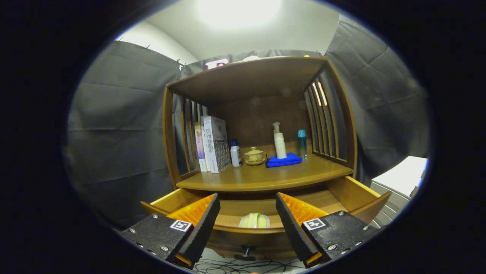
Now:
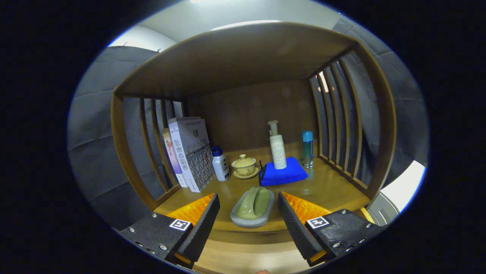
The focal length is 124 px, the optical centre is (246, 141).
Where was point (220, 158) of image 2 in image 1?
[236, 147]
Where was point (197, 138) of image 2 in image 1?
[220, 132]
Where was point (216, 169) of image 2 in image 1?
[232, 156]
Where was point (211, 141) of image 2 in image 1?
[228, 137]
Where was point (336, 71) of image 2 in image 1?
[318, 85]
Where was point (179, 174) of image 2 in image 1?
[202, 159]
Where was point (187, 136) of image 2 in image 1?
[215, 128]
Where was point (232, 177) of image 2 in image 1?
[244, 164]
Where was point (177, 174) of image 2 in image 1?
[201, 159]
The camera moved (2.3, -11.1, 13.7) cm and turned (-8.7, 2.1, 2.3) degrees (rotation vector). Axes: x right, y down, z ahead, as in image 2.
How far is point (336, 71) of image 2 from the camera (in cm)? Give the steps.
Same point in image 1: (318, 85)
Lens distortion: too large to triangulate
Estimated depth: about 19.2 cm
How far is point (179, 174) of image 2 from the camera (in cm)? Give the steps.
Same point in image 1: (202, 159)
Lens distortion: too large to triangulate
Estimated depth: about 36.1 cm
